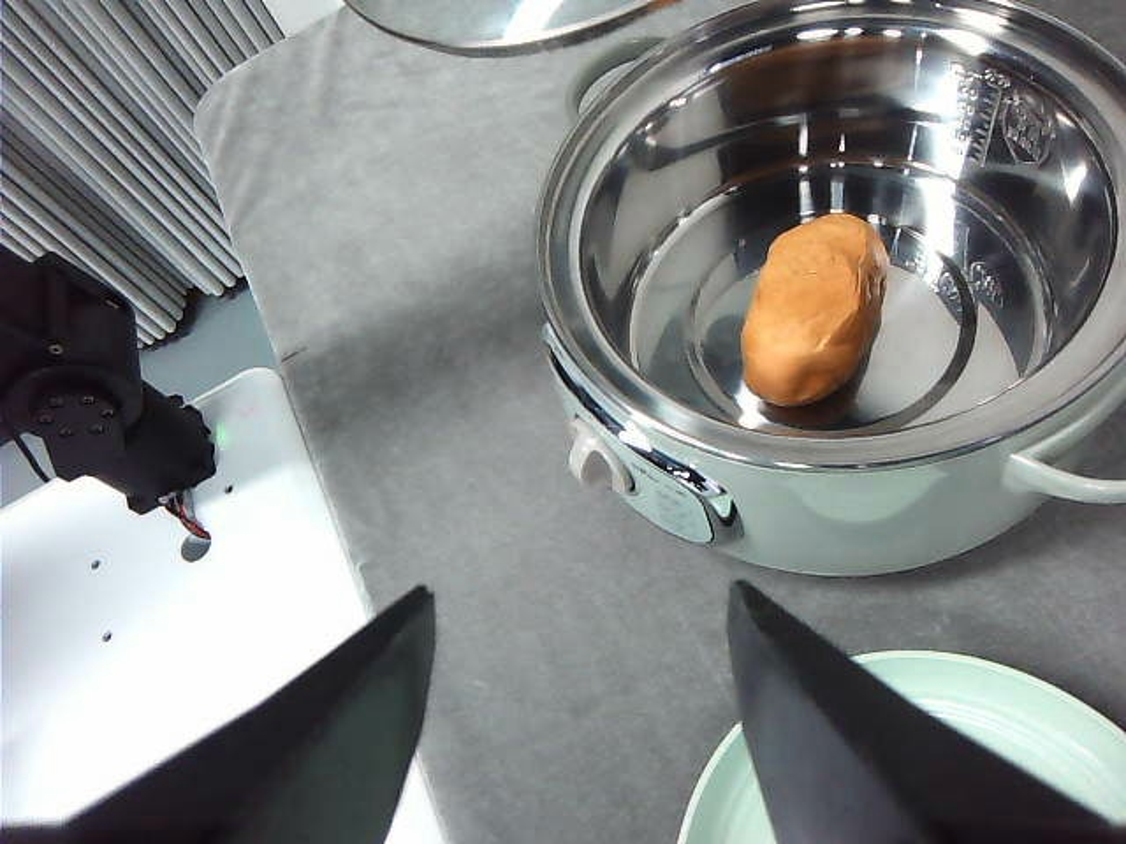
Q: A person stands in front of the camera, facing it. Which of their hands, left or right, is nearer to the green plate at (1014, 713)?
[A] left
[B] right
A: [A] left
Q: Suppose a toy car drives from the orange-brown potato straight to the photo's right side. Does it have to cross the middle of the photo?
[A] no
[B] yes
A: [A] no
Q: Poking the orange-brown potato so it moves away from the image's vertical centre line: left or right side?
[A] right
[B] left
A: [B] left
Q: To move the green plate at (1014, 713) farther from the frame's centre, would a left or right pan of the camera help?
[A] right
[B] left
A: [B] left
